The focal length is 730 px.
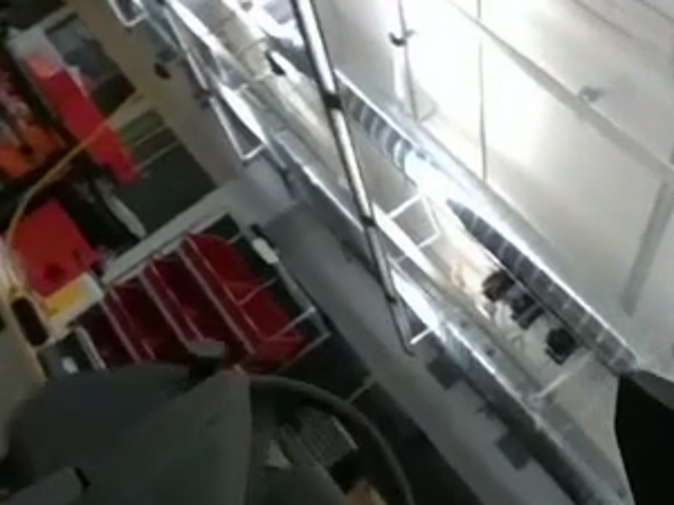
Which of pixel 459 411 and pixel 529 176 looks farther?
pixel 459 411

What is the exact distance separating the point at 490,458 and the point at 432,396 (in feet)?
1.92

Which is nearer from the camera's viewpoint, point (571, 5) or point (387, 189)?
point (571, 5)

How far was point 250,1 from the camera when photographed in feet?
16.82

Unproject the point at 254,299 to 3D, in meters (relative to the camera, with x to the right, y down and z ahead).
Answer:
(-0.579, 0.341, 5.215)

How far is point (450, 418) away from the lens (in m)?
5.00

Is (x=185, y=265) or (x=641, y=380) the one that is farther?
(x=185, y=265)

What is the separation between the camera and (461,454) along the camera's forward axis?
4877 millimetres

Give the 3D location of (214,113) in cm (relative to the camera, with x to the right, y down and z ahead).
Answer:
(-94.4, -107.4, 575.0)

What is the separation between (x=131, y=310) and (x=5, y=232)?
2.35 metres

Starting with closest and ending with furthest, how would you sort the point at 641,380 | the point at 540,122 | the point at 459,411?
the point at 641,380
the point at 540,122
the point at 459,411

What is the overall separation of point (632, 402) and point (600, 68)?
3.17m

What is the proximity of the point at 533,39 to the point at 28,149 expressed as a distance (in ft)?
7.11

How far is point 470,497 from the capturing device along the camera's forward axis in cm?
464.7

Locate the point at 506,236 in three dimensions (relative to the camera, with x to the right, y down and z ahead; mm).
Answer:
(992, -89, 4219)

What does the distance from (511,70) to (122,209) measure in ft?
6.32

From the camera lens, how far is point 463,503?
4.61 metres

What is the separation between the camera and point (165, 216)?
5.31 metres

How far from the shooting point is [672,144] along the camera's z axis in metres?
2.89

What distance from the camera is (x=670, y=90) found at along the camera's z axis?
2729mm

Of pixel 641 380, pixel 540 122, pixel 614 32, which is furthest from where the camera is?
pixel 540 122

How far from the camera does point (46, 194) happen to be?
2.91 meters

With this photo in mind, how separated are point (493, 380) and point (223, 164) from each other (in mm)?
2565
